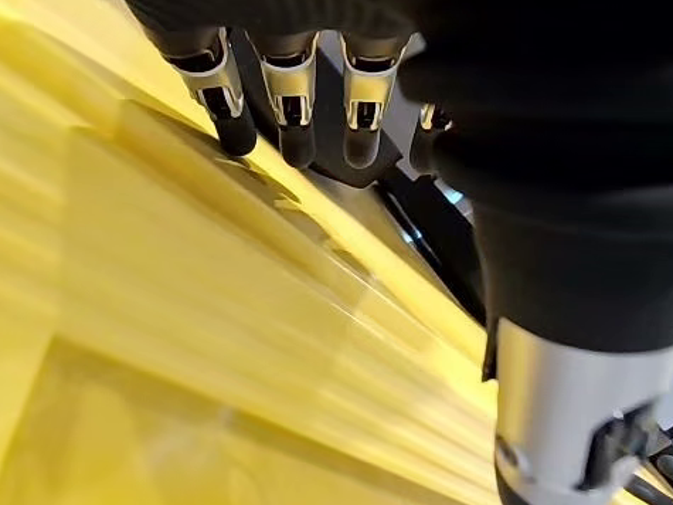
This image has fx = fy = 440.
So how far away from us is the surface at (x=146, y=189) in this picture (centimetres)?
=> Around 10.9 cm.
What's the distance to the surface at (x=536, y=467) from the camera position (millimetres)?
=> 75 mm or so.
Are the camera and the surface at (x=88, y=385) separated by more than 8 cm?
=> yes
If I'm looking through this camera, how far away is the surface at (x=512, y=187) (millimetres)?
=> Roughly 50 mm from the viewpoint.
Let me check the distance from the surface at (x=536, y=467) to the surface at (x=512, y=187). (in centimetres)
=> The distance is about 5.2 cm.
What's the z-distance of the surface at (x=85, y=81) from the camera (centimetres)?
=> 11.8 cm or so.
